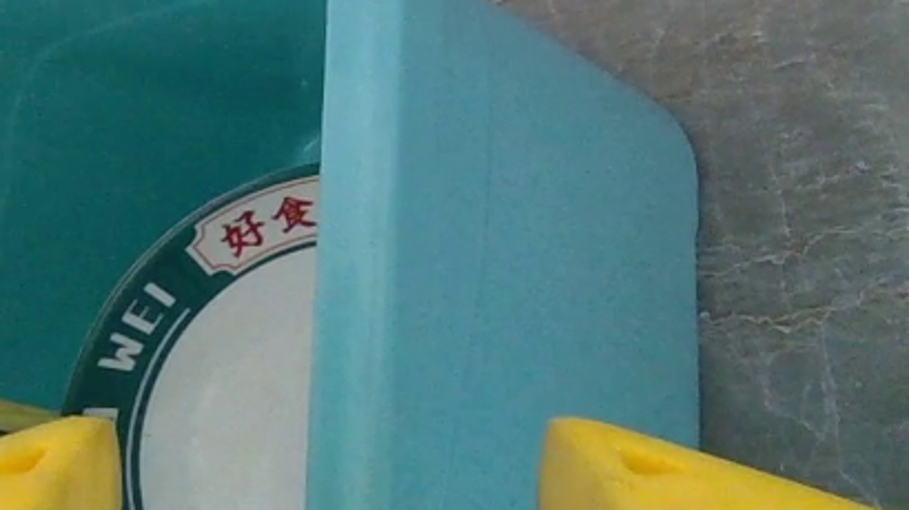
Seen in this image, does the gripper lie right or left of the green-rimmed round white plate near (x=198, y=344)? Right
The gripper won't move. Which way, right or left in this image, does the teal rectangular plastic bin near (x=213, y=5) have to travel to get in line with it? Right
Considering only the image's vertical axis, to reach the green-rimmed round white plate near (x=198, y=344), which way does the teal rectangular plastic bin near (x=213, y=5) need to move? Down
